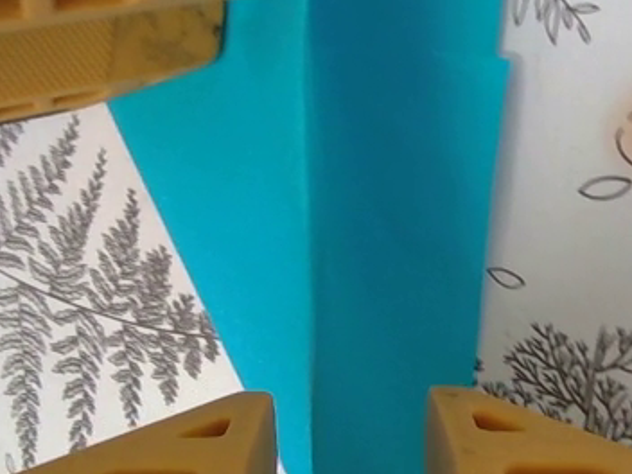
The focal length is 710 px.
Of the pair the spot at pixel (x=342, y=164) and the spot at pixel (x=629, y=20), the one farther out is the spot at pixel (x=342, y=164).
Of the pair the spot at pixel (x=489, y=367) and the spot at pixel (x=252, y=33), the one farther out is the spot at pixel (x=252, y=33).
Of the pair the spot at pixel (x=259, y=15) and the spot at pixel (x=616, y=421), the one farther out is the spot at pixel (x=259, y=15).
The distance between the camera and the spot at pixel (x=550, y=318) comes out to 10.2 cm.
